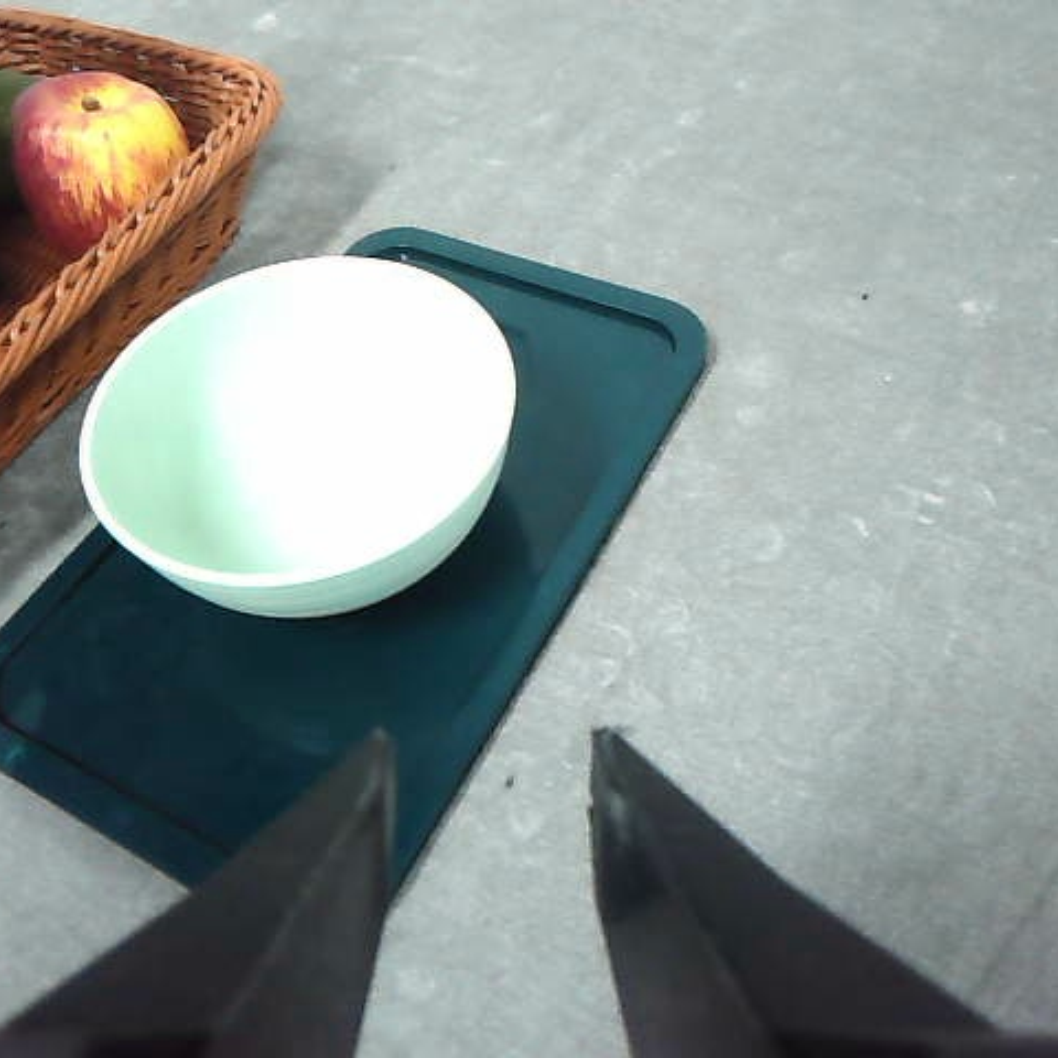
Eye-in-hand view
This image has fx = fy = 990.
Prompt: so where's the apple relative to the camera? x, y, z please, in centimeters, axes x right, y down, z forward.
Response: (-14.7, -14.5, 37.9)

